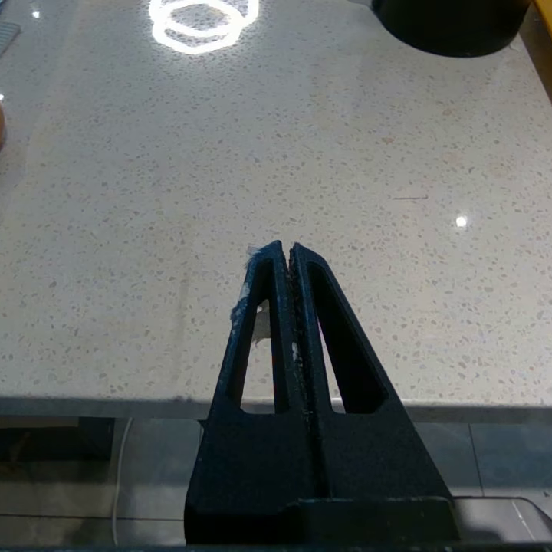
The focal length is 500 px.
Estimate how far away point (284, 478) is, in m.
0.07
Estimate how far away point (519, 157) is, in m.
0.38
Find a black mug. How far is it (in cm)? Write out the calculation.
Position in the image: (452, 27)
Edge pixels: (386, 28), (518, 28)
Span in pixels = 518 - 386 = 132 px
True span ≈ 11.6 cm
Distance = focal length · true span / span in pixels = 500 · 11.6 / 132 = 43.9 cm
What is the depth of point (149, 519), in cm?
103.7
